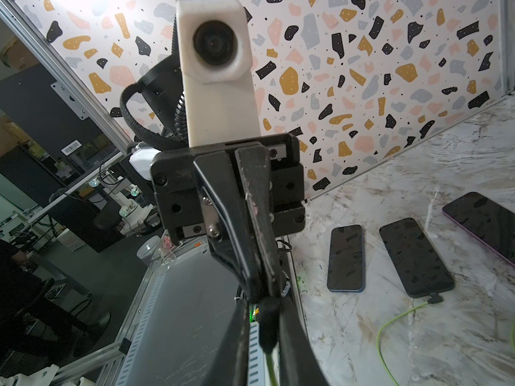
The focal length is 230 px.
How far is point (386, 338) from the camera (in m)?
0.356
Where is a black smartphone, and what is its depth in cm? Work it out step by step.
Pixel: (425, 277)
Opposite edges: (399, 220), (433, 293)
Span in the image = sqrt((433 - 399)**2 + (293 - 220)**2) = 81 px
Real span ~ 13.9 cm
Depth = focal length * real span / span in the image = 230 * 13.9 / 81 = 39.5 cm
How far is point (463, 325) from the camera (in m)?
0.322
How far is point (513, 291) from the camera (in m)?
0.321
